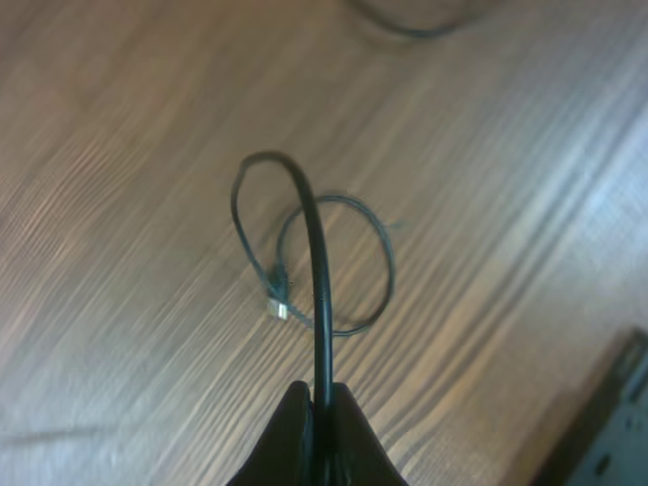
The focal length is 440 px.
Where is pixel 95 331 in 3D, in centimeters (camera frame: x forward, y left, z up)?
(28.4, 14.9, -5.8)

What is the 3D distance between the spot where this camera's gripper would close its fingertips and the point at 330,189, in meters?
0.209

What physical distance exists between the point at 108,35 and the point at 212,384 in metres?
0.236

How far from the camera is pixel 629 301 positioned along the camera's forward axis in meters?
0.312

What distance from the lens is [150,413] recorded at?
11.36 inches

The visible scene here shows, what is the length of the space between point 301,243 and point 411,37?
156 mm

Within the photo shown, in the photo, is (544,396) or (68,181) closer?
(68,181)

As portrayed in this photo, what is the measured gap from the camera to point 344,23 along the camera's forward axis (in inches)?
11.33

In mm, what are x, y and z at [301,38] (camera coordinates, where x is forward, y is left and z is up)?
(286, 15, 134)

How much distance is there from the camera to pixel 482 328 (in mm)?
304

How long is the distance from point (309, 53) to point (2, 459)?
334 mm

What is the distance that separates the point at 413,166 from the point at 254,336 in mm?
156

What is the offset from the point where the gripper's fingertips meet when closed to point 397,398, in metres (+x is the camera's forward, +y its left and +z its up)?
(0.207, -0.052, -0.073)

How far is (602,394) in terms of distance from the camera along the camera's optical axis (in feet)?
1.029

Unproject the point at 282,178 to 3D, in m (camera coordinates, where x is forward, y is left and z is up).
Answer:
(0.289, 0.027, 0.042)

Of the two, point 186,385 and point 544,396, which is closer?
point 186,385

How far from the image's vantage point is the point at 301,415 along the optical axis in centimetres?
7.5

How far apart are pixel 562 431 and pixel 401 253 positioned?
17.5cm

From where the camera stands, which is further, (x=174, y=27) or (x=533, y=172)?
(x=533, y=172)

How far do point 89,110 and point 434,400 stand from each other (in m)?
0.300

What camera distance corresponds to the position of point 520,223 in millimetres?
303

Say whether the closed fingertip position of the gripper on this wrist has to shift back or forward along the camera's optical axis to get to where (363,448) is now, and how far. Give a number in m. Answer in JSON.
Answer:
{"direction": "back", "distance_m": 0.031}

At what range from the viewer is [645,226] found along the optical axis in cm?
31.0

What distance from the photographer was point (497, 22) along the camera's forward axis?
29.6 cm

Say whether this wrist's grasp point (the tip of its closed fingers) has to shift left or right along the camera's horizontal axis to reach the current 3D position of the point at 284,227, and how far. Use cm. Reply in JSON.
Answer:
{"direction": "left", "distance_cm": 2.5}
